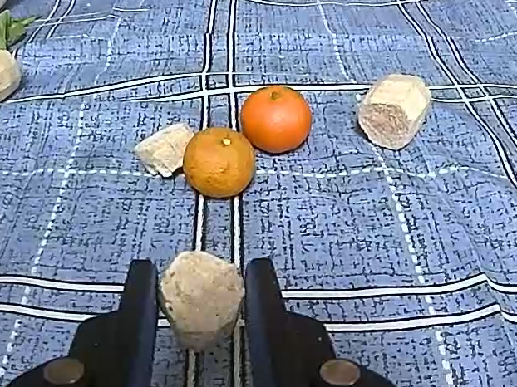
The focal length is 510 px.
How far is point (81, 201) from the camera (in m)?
0.238
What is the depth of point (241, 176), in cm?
21.9
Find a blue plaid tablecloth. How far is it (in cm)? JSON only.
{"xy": [493, 198], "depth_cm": 20.2}
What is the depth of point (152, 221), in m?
0.224
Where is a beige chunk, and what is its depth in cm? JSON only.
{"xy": [166, 147], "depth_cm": 23.8}
